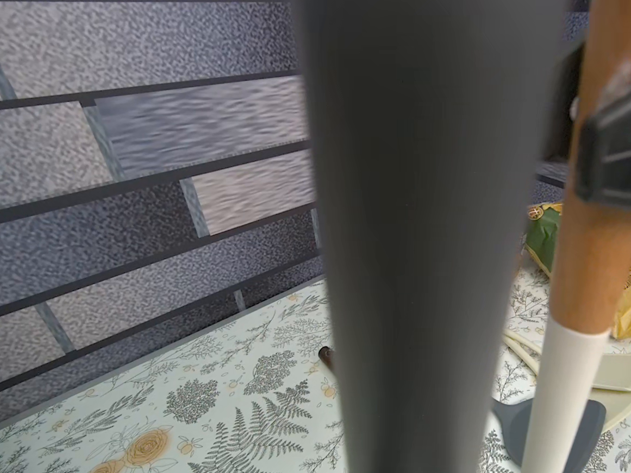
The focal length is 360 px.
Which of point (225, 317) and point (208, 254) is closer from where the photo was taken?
point (208, 254)

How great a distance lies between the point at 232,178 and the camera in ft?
1.850

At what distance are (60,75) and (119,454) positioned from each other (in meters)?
0.367

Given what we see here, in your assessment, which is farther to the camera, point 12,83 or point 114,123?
point 114,123

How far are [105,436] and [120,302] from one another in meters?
0.158

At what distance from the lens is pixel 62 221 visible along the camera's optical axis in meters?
0.491

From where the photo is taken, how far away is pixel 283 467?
373 millimetres

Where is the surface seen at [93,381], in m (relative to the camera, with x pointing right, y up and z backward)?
(-0.277, -0.180, -0.544)

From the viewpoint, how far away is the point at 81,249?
508 millimetres

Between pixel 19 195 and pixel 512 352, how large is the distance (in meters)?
0.585

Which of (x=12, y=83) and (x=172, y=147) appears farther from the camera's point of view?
(x=172, y=147)

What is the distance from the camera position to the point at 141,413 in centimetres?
46.9

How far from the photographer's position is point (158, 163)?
0.516 metres

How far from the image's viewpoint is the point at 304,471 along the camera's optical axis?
0.364 metres

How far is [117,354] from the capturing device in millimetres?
567

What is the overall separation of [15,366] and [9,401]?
0.148 feet

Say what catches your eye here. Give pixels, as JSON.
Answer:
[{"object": "pole", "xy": [417, 228]}, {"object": "cream spatula", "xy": [614, 375]}]

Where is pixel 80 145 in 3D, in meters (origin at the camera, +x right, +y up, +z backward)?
(-0.241, 0.088, -0.476)
